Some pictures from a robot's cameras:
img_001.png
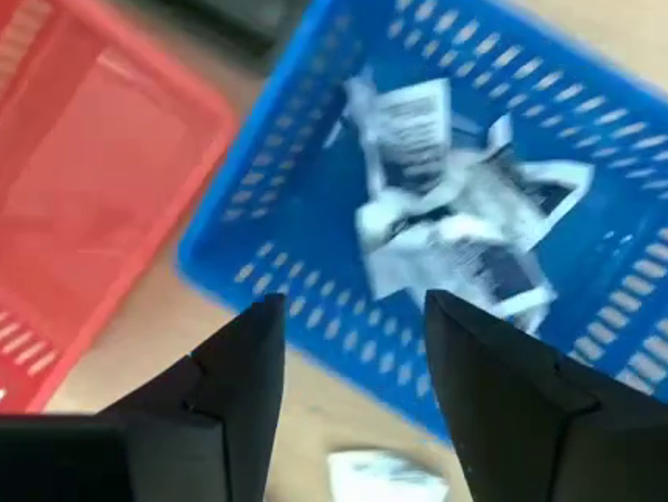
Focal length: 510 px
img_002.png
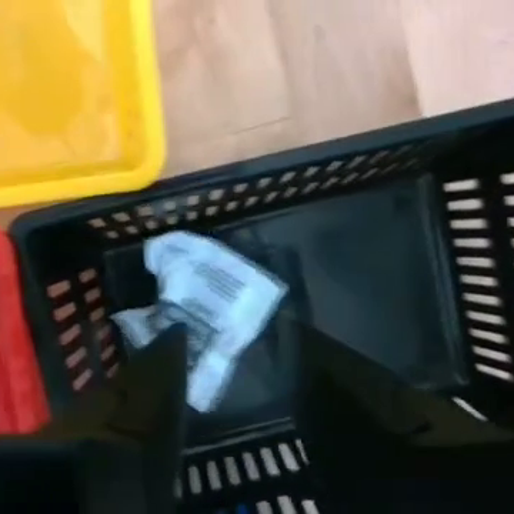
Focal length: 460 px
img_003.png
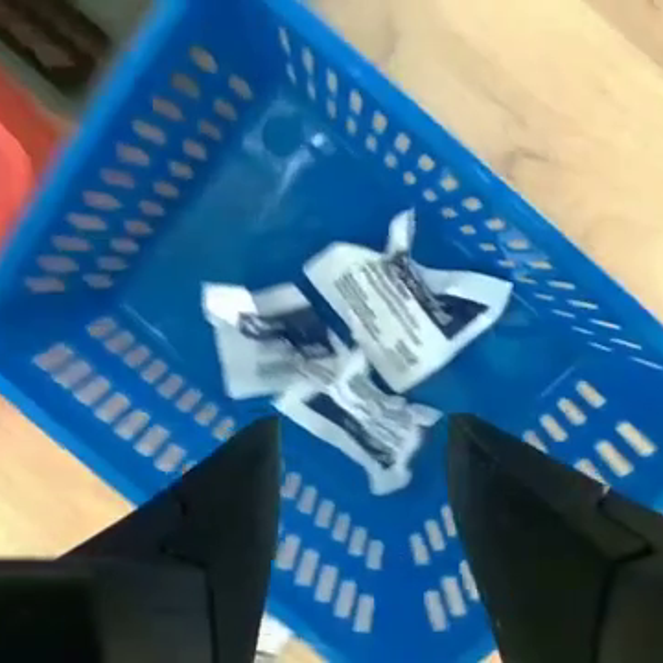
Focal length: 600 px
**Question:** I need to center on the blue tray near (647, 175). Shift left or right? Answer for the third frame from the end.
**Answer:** right

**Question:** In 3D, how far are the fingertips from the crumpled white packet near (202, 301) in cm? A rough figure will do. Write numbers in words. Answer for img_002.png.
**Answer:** five centimetres

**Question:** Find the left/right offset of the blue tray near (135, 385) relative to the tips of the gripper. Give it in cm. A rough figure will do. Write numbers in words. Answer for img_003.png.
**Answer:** six centimetres to the left

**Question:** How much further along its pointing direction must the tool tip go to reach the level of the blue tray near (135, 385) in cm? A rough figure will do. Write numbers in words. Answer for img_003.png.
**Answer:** six centimetres

